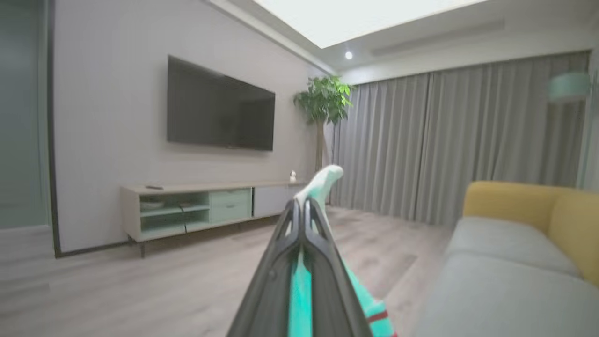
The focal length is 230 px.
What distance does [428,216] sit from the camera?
317.1cm

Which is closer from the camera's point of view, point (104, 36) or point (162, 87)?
point (104, 36)

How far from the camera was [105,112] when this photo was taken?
166.2cm

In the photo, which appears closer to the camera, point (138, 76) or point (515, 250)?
point (515, 250)

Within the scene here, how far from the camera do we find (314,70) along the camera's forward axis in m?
3.38

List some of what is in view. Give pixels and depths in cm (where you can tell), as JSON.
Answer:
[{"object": "garment", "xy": [323, 179]}, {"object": "plant", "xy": [323, 98], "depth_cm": 307.5}, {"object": "low cabinet", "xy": [200, 206], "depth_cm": 199.9}, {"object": "TV", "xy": [220, 107], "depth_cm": 225.2}]

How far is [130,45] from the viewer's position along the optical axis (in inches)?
67.18

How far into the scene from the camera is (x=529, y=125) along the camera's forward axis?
97.48 inches

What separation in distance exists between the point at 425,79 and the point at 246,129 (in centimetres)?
247.9

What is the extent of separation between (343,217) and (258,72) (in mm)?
2161

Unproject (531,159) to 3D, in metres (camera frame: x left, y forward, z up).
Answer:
(-2.592, 2.483, 0.320)

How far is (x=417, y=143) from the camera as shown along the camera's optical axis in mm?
3195

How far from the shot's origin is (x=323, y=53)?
336.7 centimetres

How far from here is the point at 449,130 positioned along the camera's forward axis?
295.4 cm

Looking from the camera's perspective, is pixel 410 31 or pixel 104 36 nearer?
pixel 104 36

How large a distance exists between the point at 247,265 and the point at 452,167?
2814 mm

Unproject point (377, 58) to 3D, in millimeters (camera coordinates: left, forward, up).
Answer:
(-1149, 3396, 1921)

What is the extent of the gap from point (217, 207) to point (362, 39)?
2.79 m
